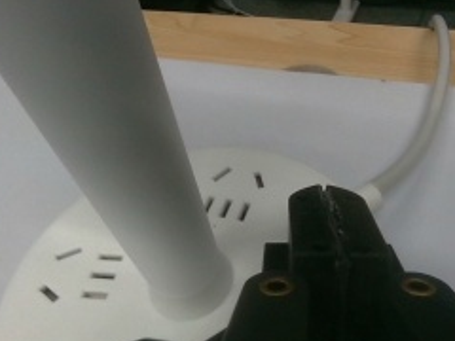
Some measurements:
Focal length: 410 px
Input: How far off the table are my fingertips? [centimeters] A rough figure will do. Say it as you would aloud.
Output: Five centimetres
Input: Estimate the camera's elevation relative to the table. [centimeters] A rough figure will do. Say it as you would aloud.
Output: Fourteen centimetres
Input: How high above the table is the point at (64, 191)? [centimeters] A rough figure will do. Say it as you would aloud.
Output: Zero centimetres
